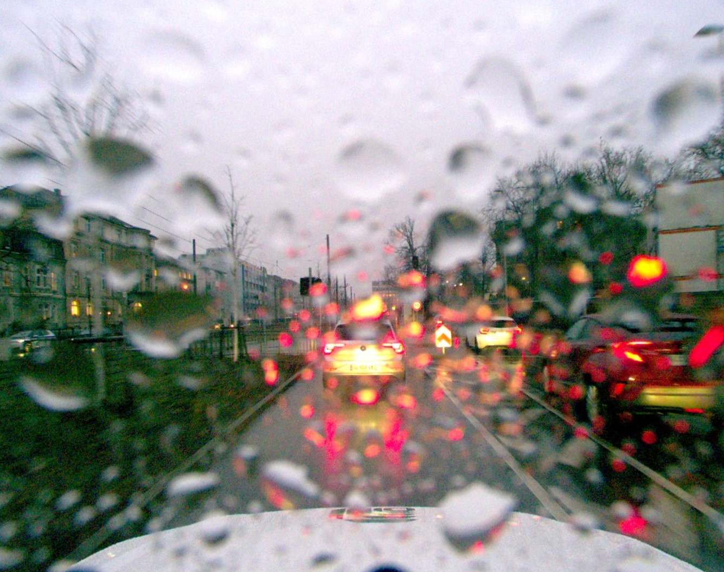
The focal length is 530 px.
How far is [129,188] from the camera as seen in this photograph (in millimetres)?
8325

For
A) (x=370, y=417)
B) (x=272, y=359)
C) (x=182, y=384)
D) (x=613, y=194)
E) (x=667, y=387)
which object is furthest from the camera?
(x=613, y=194)

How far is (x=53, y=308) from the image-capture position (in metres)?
62.6

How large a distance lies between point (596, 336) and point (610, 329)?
0.36 metres

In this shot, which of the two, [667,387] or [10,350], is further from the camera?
[10,350]

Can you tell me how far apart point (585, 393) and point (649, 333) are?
1.01 m

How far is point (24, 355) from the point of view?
24308 mm

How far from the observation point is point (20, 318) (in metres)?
56.3

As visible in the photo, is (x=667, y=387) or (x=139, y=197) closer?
(x=667, y=387)

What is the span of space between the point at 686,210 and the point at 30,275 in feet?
198

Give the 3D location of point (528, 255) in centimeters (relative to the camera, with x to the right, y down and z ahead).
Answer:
(613, -111, 1936)

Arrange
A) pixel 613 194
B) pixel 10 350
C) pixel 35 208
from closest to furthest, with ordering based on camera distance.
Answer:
pixel 10 350, pixel 613 194, pixel 35 208

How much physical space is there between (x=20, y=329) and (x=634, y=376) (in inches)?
2318

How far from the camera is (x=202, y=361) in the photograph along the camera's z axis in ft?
61.7

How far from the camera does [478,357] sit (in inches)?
711

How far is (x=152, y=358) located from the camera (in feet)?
72.3

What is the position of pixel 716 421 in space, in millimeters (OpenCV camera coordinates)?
(3939, 1492, 5762)

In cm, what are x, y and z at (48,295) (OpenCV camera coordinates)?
(-3527, 109, 5939)

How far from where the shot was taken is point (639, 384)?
6.00 meters

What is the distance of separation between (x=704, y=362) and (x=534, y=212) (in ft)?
139

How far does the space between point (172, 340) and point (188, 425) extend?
3471cm

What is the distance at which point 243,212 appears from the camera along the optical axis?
56.2 ft

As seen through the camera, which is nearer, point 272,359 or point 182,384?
point 182,384
